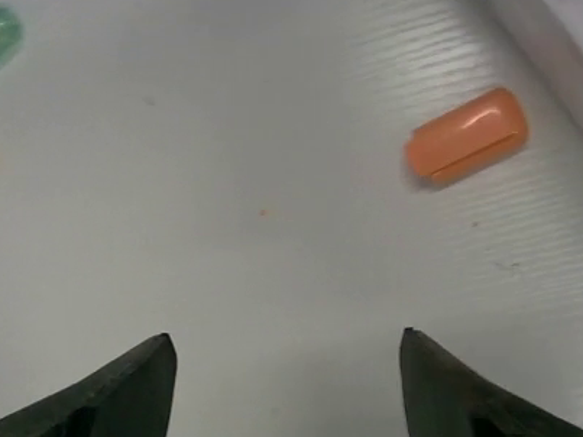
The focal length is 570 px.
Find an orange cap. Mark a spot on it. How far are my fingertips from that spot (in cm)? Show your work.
Where the fingertips would meet: at (286, 346), depth ≈ 14.9 cm
Orange cap: at (479, 133), depth ≈ 21.3 cm
Forward = object depth - fingertip depth = 21.3 - 14.9 = 6.4 cm
Right of the fingertips ≈ 7.0 cm
Down from the fingertips ≈ -7.1 cm
Distance = √(forward² + right² + down²) = √(6.4² + 7.0² + (-7.1)²) = 11.8 cm
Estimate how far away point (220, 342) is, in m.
0.27
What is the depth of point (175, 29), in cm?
25.7
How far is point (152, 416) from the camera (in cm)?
12.9
